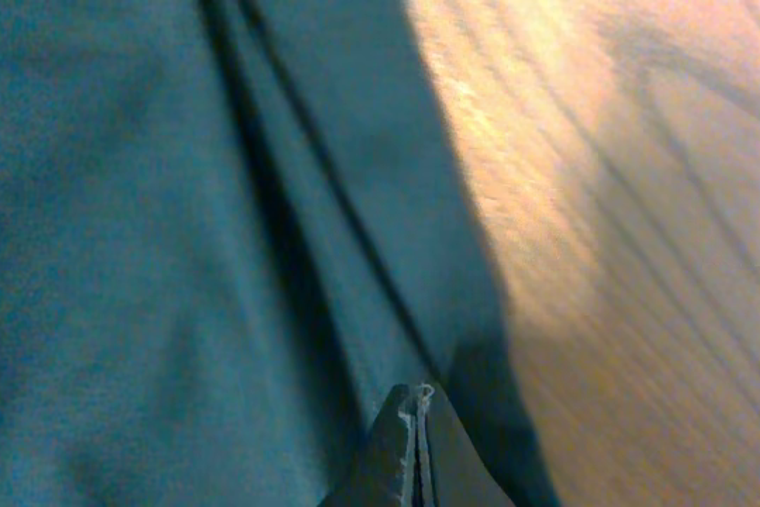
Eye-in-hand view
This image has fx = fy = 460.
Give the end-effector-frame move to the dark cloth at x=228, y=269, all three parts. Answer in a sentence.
It needs 52 mm to the left, 13 mm up and 43 mm forward.
